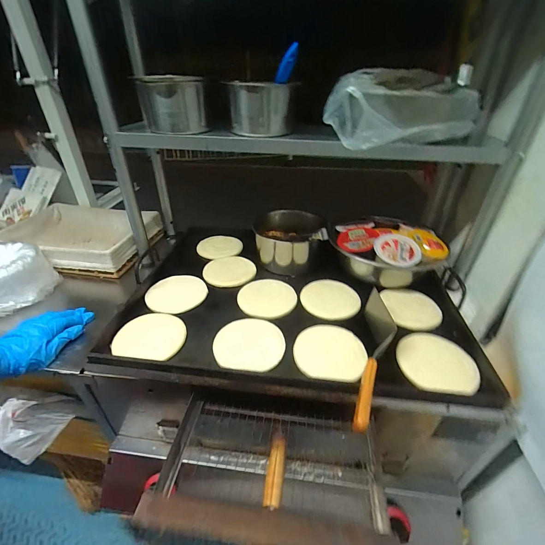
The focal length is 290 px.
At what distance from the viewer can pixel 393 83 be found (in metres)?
0.614

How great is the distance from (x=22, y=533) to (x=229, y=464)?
3.210 feet

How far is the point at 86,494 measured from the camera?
1040 mm

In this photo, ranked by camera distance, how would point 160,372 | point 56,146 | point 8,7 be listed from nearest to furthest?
point 160,372 → point 8,7 → point 56,146

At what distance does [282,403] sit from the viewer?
51.5 centimetres

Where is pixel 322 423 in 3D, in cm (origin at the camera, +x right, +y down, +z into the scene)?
(8.2, 25.0, 49.0)

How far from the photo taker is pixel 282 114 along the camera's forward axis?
632 millimetres

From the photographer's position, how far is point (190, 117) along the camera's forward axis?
684 millimetres

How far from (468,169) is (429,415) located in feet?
2.000

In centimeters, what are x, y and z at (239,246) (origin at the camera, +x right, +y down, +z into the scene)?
(-9.4, -7.4, 84.0)

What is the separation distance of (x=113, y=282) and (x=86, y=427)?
338 mm

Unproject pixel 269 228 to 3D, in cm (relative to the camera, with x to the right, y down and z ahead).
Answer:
(-1.0, -12.9, 85.6)

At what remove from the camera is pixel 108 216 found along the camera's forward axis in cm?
94.8

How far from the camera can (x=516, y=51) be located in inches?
24.25

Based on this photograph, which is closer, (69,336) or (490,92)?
(69,336)

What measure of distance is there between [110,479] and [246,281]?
96.4cm

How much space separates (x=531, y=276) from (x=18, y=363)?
855 mm

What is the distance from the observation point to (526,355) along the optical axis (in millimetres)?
484

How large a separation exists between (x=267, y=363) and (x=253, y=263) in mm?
316

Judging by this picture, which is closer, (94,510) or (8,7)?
(8,7)

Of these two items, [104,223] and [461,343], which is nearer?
[461,343]

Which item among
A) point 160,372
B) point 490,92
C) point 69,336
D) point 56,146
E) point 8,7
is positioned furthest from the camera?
point 56,146

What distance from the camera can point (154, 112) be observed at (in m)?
0.713
